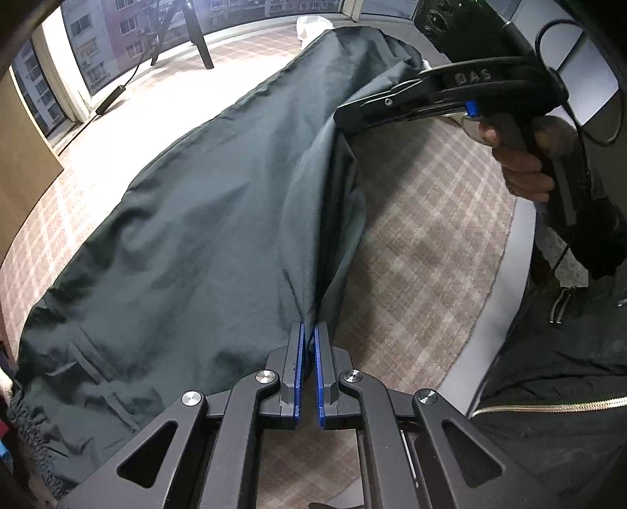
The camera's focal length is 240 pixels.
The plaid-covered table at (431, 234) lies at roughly 257 millimeters from the camera.
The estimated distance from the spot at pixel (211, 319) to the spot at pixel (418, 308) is 197 millimeters.
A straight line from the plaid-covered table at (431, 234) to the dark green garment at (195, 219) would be 254 millimeters long.
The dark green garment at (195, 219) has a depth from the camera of 200 millimeters.
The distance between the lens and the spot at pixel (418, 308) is 228 millimeters.
